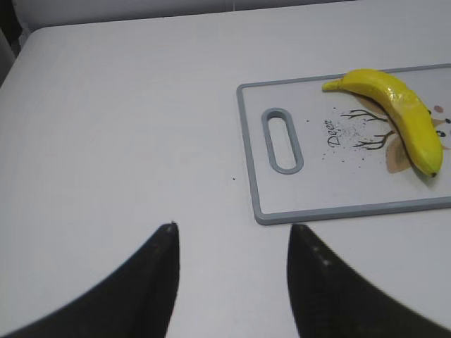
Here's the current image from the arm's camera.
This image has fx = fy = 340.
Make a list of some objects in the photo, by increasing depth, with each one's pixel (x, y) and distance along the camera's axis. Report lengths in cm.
- white cutting board: [353, 163]; 40.5 cm
- yellow banana: [412, 119]; 40.8 cm

